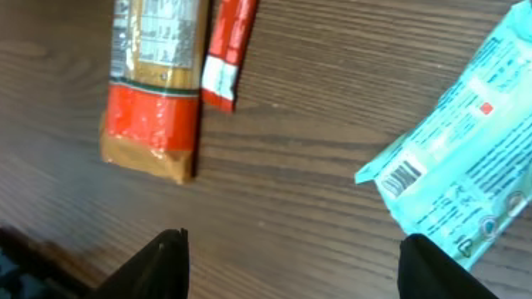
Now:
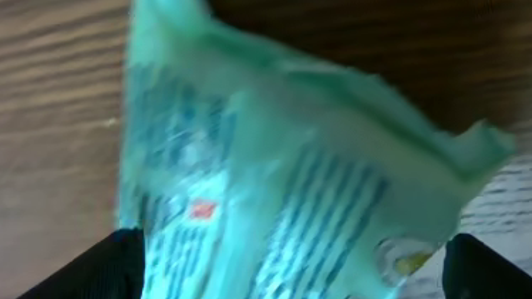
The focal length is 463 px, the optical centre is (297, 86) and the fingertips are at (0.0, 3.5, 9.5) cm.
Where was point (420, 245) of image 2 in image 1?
out of view
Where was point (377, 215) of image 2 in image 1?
out of view
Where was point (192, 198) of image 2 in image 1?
[486, 101]
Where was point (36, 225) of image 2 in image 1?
[359, 103]
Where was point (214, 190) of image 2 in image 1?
[498, 98]
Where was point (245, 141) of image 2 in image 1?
[525, 82]
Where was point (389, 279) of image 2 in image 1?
out of view
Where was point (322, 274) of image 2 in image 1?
[530, 156]
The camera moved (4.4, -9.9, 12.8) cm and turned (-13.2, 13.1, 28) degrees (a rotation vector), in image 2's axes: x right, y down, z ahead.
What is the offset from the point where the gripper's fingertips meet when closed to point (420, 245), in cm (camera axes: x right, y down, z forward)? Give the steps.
Same point in image 1: out of view, so can't triangulate
Depth: about 8.8 cm
Right of the camera = (x - centre x) * depth / focal length = (420 - 297) * 8.8 / 463 = 2.3 cm
Down from the camera = (y - centre y) * depth / focal length = (245 - 86) * 8.8 / 463 = 3.0 cm
From the fingertips = (right, down, depth) - fingertips = (2.3, 3.0, 8.8) - (0.0, 3.5, 9.5) = (2.3, -0.5, -0.7) cm
Between the fingers? maybe
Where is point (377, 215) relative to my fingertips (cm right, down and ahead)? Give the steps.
Same point in image 1: out of view, so can't triangulate
Depth: about 8.8 cm
Right of the camera = (x - centre x) * depth / focal length = (377 - 297) * 8.8 / 463 = 1.5 cm
Down from the camera = (y - centre y) * depth / focal length = (215 - 86) * 8.8 / 463 = 2.5 cm
From the fingertips = (right, down, depth) - fingertips = (1.5, 2.5, 8.8) - (0.0, 3.5, 9.5) = (1.5, -1.0, -0.7) cm
Between the fingers? maybe
